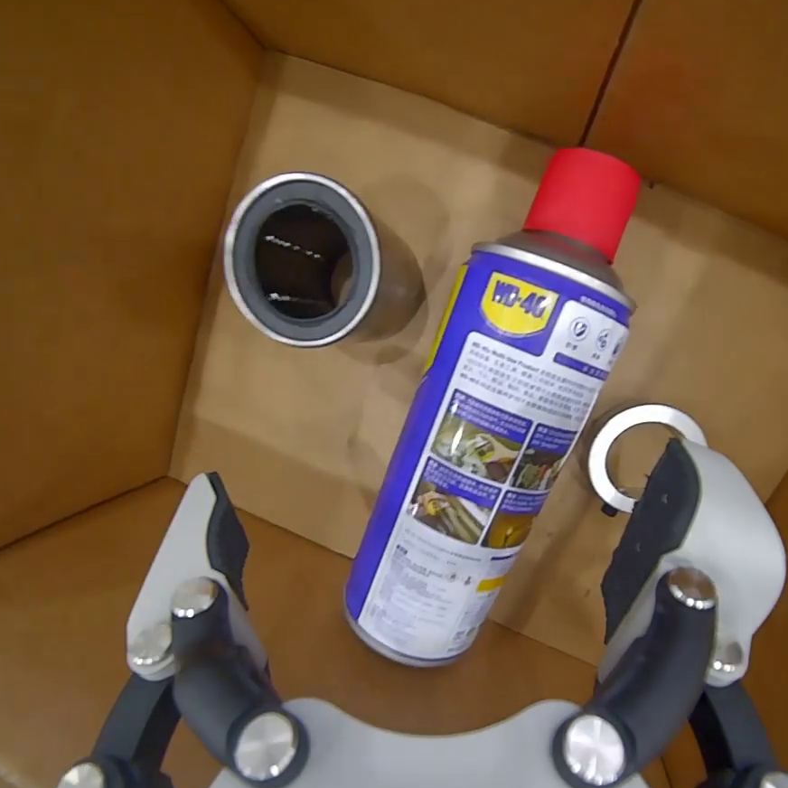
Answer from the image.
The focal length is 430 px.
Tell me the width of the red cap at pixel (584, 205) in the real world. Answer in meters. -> Approximately 0.031 m.
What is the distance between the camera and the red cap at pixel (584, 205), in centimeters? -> 13.6 cm.
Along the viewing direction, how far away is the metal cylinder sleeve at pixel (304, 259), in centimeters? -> About 15.5 cm.
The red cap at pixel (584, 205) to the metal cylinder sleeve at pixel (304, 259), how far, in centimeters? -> Best guess: 9.9 cm.
